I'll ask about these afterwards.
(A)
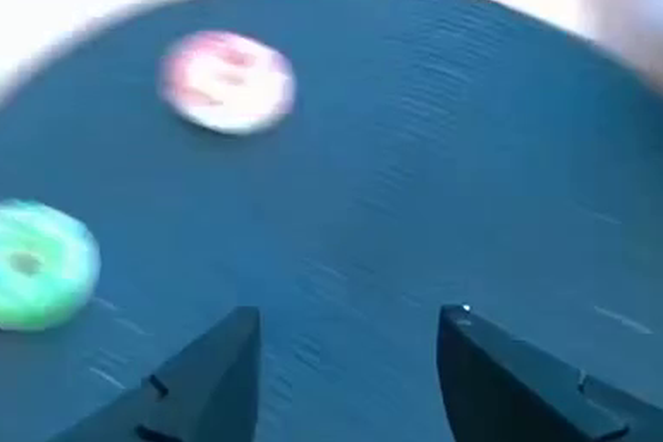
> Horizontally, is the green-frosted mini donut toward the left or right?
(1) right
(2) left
(2) left
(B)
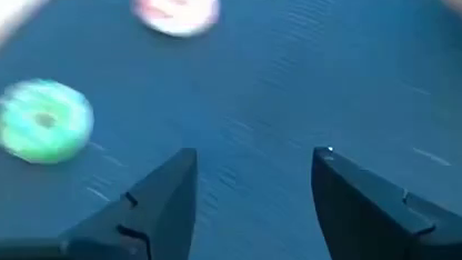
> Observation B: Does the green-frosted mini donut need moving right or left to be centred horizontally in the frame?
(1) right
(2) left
(1) right
